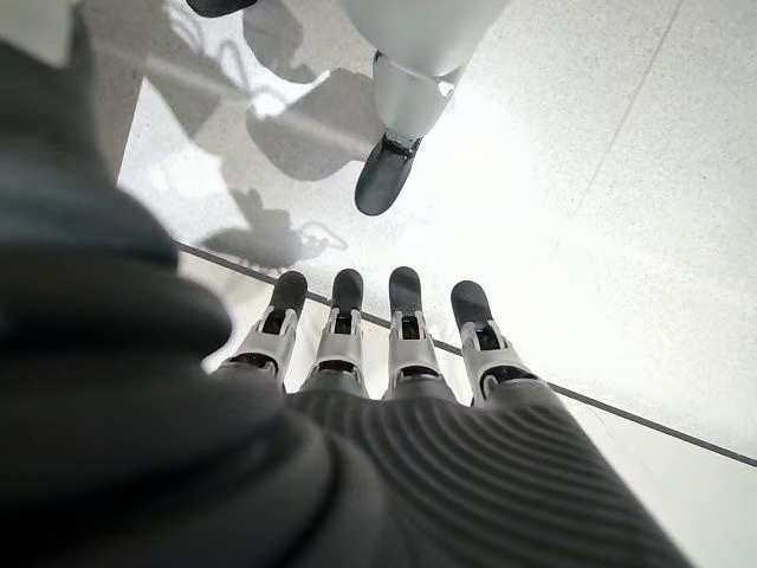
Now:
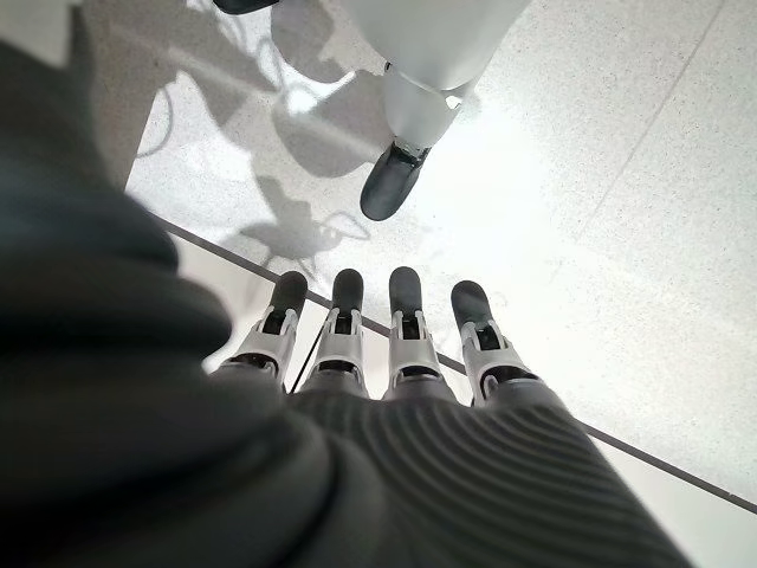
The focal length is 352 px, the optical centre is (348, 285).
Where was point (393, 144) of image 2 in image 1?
[384, 137]
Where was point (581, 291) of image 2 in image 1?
[579, 269]
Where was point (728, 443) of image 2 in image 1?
[732, 405]
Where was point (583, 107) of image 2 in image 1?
[567, 87]
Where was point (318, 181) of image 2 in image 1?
[310, 181]
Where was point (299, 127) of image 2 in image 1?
[286, 127]
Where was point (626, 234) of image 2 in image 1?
[618, 210]
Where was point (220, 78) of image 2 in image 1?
[202, 84]
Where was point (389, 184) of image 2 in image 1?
[383, 177]
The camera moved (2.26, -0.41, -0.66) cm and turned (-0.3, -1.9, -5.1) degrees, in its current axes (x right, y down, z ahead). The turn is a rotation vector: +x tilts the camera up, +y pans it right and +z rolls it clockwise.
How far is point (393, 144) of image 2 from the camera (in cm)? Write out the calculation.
Match in image 1: (384, 137)
Lens distortion: small
Without the rotation = (384, 137) rotated by (0.3, 1.9, 5.1) degrees = (409, 138)
Parallax in x = 409 - 393 = 16 px
Pixels from centre = 409 - 348 = 61 px
Depth = (focal length · move right - pixels from centre · move ahead) / parallax = (352 · 2.26 - 61 · (-0.66)) / 16 = (795.52 - (-40.26)) / 16 = 835.78 / 16 = 52.2 cm
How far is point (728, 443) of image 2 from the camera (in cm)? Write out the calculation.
Match in image 1: (732, 405)
Lens distortion: too large to triangulate
Depth by eye ≈ 61.2 cm
